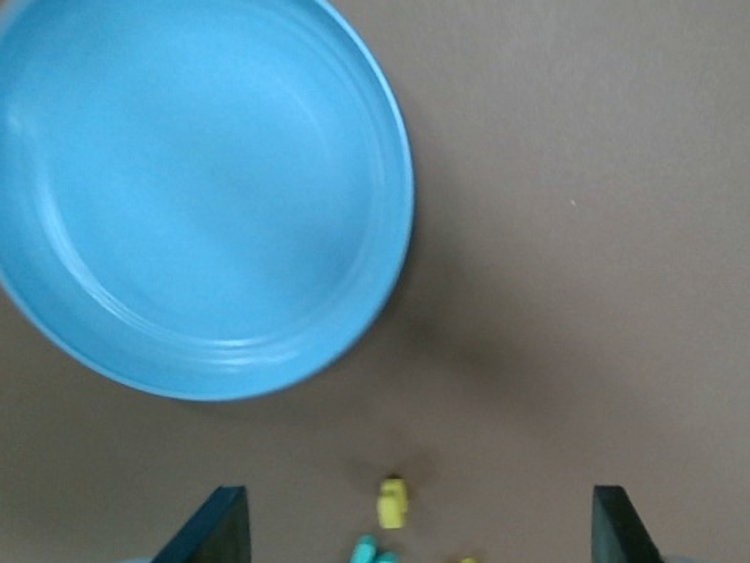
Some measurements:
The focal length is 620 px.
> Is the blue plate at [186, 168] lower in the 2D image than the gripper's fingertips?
No.
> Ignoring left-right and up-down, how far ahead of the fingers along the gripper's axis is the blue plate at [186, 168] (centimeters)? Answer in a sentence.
Moving straight along its axis, the tool tip reaches the level of the blue plate at [186, 168] after 13.0 cm.
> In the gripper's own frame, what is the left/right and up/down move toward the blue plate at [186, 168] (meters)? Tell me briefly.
Shift 0.118 m to the left and 0.098 m up.
